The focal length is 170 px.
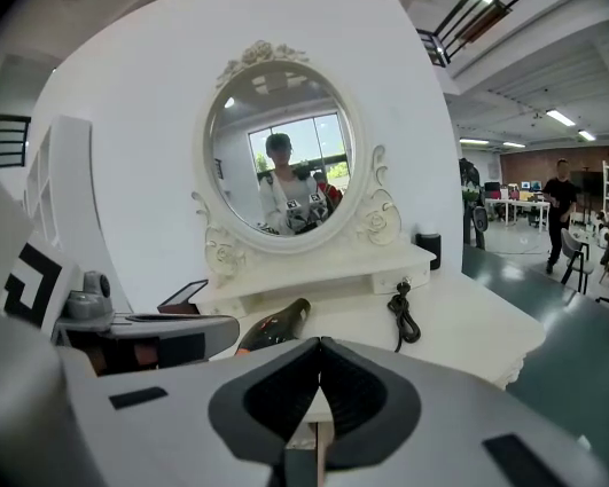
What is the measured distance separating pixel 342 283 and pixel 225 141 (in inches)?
23.89

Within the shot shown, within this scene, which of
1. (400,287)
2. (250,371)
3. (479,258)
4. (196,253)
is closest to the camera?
(250,371)

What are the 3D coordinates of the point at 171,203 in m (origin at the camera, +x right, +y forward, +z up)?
(-0.492, 0.563, 0.152)

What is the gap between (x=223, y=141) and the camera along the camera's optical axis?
511 mm

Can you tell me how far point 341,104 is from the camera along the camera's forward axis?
17.23 inches

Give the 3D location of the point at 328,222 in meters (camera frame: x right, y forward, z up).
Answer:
(0.071, 0.513, 0.062)

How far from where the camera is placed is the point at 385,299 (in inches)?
16.13

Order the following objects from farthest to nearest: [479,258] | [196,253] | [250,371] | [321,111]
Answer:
1. [479,258]
2. [196,253]
3. [321,111]
4. [250,371]

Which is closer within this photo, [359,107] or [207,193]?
[359,107]

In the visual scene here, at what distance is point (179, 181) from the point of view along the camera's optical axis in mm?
538

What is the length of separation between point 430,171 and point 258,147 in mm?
576

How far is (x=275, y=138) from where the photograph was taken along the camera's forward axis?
1.668 ft

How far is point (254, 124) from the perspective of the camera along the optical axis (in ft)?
1.64

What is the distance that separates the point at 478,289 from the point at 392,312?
9.82 inches

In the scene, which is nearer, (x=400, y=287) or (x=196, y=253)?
(x=400, y=287)

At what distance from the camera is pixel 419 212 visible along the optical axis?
0.51 m

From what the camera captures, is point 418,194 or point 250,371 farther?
point 418,194

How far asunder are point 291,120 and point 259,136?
11.3 cm

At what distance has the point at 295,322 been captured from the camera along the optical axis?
344mm

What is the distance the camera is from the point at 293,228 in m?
0.56

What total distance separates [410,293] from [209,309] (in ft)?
1.92

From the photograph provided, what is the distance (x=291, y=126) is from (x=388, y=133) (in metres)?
0.30

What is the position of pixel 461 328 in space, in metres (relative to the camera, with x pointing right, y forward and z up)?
(0.302, 0.235, -0.163)
